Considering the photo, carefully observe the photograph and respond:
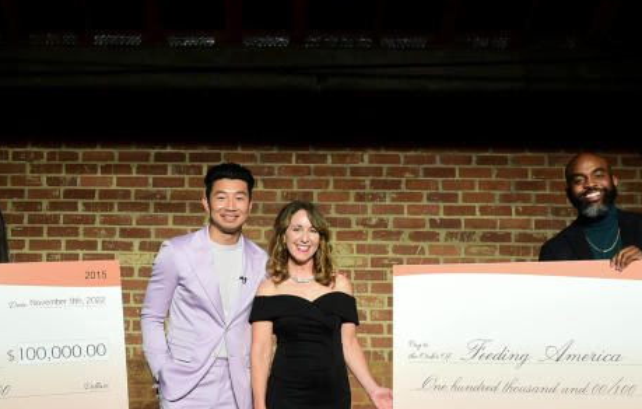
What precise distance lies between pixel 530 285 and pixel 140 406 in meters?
2.29

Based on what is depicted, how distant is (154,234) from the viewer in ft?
13.6

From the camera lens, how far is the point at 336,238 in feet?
13.9

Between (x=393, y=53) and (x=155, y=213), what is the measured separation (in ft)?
5.17

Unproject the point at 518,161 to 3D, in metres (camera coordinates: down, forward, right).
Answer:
(-0.24, 4.40, 1.13)

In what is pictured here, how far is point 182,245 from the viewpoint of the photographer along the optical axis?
9.61ft

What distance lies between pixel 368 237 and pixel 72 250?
170 centimetres

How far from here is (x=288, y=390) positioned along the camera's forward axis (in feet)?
9.18

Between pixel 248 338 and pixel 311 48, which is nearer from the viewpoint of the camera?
pixel 248 338

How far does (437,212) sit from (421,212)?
9 centimetres

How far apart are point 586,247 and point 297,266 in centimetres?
114

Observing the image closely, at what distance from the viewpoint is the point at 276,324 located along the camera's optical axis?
2.85m

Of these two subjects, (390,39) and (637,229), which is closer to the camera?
(637,229)

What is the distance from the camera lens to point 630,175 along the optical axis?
14.5 ft

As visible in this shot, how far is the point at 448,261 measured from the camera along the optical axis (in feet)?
14.2

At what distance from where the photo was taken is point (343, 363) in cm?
288

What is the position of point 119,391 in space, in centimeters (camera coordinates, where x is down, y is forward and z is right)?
(73, 279, -79)

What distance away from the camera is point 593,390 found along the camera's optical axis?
9.32 ft

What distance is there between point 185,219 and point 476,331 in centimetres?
194

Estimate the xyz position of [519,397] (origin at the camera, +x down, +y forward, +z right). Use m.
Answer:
(0.75, 2.86, 0.77)
